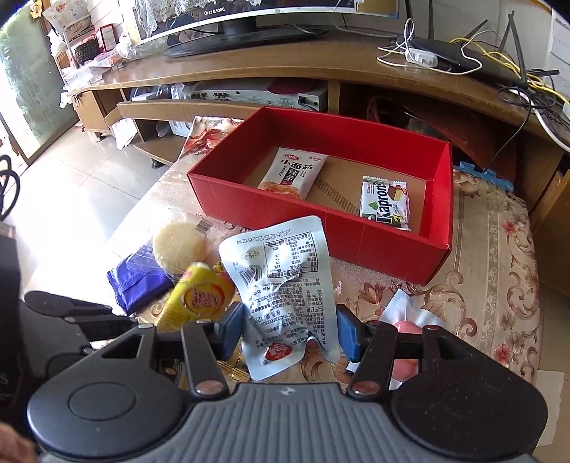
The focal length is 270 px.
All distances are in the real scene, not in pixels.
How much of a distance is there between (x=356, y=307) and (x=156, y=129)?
87.9 centimetres

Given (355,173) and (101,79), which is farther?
(101,79)

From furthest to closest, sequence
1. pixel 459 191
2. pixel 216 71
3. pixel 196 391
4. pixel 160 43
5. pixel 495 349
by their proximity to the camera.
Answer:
pixel 160 43
pixel 216 71
pixel 459 191
pixel 495 349
pixel 196 391

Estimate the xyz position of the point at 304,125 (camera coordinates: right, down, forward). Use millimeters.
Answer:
(24, -183, 365)

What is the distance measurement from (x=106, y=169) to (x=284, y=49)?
997 millimetres

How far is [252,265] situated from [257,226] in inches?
6.53

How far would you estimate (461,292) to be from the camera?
0.236 metres

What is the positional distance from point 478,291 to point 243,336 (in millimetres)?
253

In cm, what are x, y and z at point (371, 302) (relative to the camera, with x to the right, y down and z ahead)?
(8.1, 5.3, 24.6)

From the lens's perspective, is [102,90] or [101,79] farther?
[102,90]

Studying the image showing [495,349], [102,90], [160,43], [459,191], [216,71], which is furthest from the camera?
[102,90]

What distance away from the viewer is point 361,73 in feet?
0.977

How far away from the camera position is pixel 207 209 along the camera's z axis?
317 millimetres

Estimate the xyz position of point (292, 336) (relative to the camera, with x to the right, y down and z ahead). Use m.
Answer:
(0.002, 0.043, 0.124)

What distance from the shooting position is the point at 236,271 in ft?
0.467

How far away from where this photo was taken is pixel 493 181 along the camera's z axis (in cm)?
32.5

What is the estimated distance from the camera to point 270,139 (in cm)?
40.3

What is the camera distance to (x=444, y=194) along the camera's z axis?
246 millimetres

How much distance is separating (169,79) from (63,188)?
3.517ft

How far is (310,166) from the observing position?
1.114 ft

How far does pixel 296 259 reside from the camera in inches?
5.30

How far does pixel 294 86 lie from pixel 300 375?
0.450 m

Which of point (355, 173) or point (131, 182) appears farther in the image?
point (131, 182)
